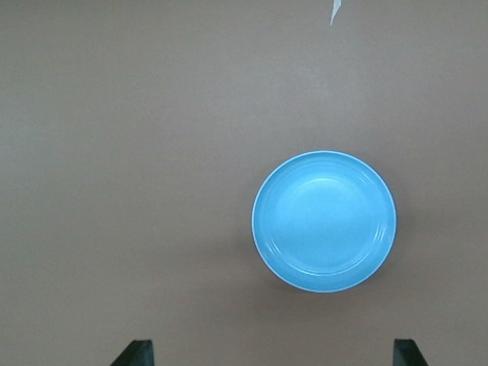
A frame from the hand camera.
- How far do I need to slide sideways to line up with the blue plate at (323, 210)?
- Right 4.2cm
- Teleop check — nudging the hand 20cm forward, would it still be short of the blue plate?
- Yes
